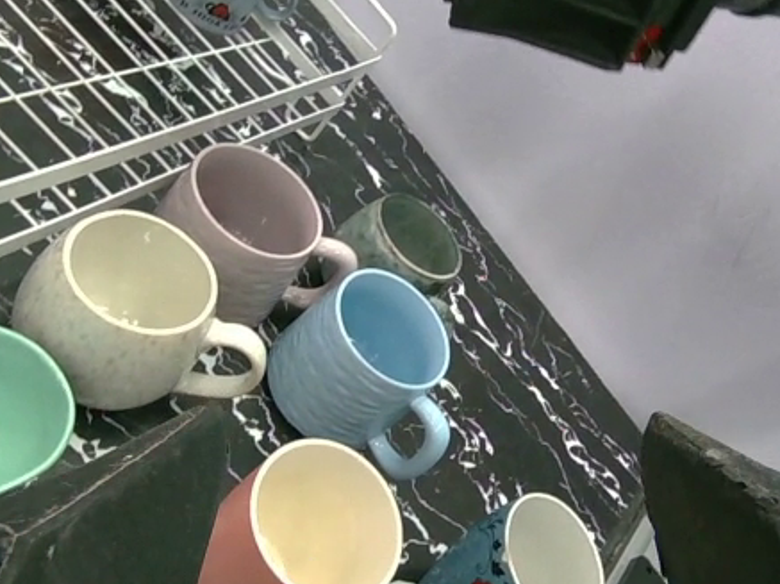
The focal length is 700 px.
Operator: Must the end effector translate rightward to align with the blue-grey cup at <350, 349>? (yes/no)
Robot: No
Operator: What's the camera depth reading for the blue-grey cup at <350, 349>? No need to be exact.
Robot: About 42 cm.
